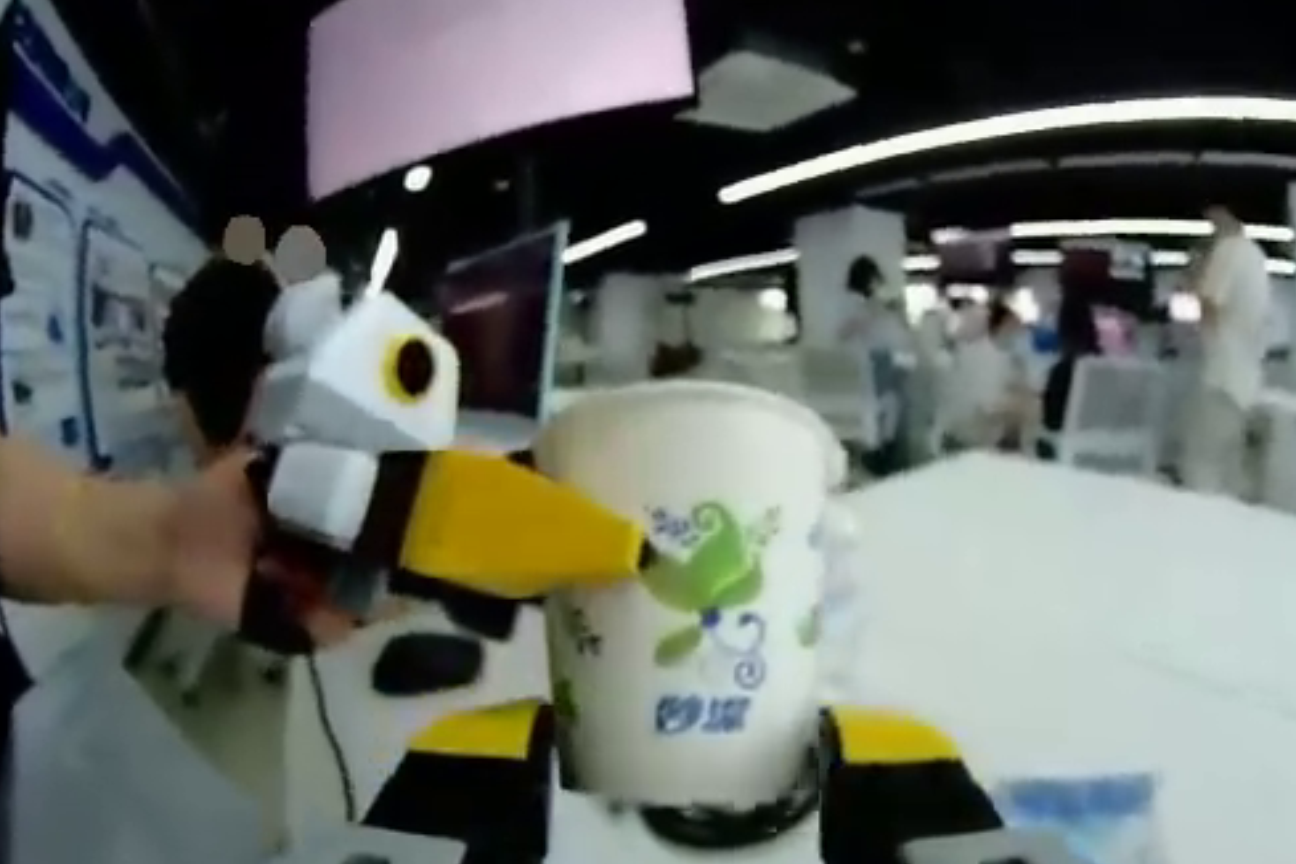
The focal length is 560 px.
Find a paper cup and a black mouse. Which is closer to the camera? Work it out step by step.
Paper cup: pixel (682, 669), depth ≈ 9.4 cm
Black mouse: pixel (417, 663), depth ≈ 39.1 cm
Compare the depths: 9.4 < 39.1
Closer: paper cup
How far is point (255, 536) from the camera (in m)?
0.155
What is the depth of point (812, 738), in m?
0.103
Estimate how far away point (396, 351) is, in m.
0.181
